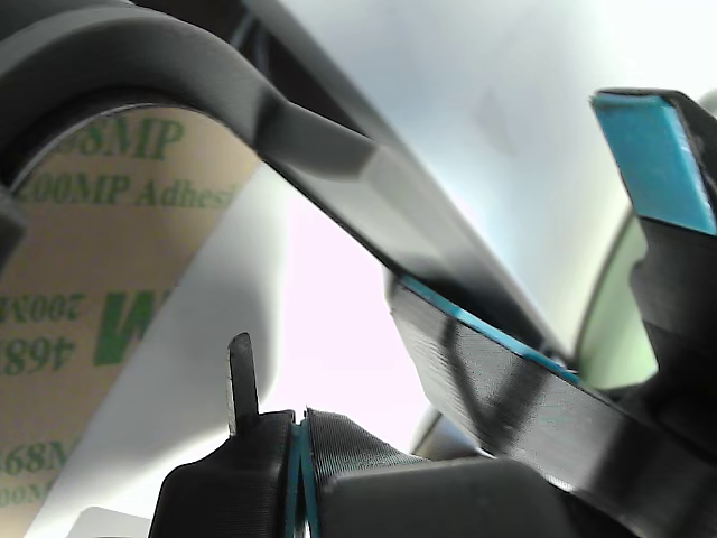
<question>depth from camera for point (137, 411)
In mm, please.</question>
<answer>The depth is 114 millimetres.</answer>
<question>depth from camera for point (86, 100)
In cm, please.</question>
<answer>It's about 8.8 centimetres away.</answer>
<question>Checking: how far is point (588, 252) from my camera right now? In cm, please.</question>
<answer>Depth: 47.1 centimetres.</answer>
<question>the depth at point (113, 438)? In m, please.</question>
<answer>The depth is 0.113 metres.</answer>
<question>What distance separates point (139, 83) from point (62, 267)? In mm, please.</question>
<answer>Looks like 26 millimetres.</answer>
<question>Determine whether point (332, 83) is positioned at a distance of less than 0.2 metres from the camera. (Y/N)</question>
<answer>N</answer>
